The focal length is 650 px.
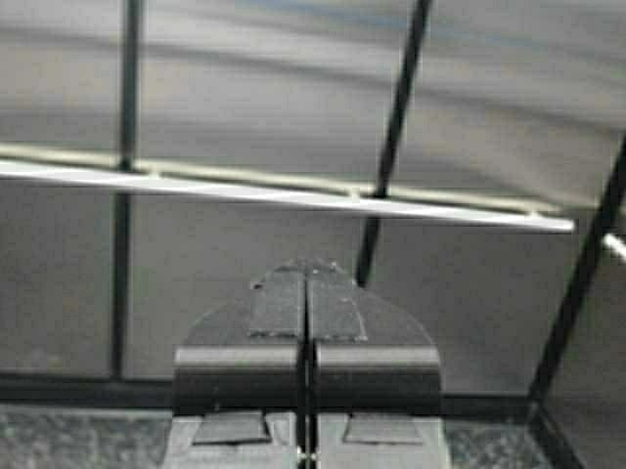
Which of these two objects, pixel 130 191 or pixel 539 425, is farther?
pixel 539 425

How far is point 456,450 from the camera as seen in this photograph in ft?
4.172

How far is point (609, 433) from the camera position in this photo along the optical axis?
1111mm

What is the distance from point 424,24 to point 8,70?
0.602 m

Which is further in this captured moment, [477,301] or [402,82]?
[477,301]

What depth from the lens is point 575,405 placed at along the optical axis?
3.967 ft

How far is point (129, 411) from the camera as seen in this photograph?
1.208 meters

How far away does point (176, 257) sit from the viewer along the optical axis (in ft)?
3.545

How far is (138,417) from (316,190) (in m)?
0.543

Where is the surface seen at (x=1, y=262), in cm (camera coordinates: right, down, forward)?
(-50.3, 1.7, 104.5)

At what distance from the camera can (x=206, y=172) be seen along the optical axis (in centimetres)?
102.2

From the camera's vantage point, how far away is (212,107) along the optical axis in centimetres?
97.9

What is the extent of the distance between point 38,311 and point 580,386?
3.182ft

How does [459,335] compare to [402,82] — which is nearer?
[402,82]

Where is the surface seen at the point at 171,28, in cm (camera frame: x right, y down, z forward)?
(-20.2, -31.7, 92.1)

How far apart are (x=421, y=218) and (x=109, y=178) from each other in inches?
19.33

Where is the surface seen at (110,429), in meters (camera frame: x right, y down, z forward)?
(-0.367, 0.319, 1.167)

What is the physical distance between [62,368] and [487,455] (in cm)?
81.8

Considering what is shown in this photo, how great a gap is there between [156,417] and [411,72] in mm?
762

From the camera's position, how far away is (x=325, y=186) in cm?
105.9

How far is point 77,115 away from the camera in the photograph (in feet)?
3.142
